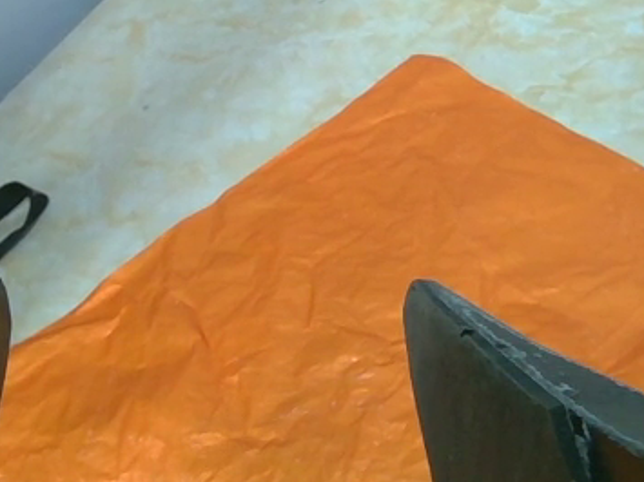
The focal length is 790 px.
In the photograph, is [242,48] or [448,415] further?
[242,48]

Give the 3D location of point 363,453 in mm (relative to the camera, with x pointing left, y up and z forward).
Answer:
(-19, -106, 404)

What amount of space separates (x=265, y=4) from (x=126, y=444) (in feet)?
1.440

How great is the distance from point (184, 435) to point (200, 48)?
0.394m

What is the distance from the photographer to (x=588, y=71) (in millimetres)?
532

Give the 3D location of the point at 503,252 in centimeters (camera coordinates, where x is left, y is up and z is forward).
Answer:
(-10.0, -0.6, 45.8)

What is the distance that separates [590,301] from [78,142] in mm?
445

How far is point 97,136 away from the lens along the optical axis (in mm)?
666

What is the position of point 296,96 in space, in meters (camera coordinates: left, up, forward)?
(0.021, 0.114, 0.614)

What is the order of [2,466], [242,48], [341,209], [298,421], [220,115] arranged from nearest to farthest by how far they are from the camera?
[298,421] < [2,466] < [341,209] < [220,115] < [242,48]

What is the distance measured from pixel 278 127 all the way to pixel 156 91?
151 mm

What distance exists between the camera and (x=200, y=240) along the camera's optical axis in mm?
539

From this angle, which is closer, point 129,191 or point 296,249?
point 296,249

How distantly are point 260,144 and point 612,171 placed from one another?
0.245 meters

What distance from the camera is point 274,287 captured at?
1.616 feet

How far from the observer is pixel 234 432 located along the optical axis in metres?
0.432

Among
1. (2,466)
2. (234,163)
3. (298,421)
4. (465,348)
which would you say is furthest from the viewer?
(234,163)

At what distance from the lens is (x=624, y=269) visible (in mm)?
428

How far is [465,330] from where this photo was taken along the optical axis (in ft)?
0.396

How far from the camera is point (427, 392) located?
140 millimetres

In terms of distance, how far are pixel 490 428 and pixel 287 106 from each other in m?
0.520

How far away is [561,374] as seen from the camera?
0.340ft
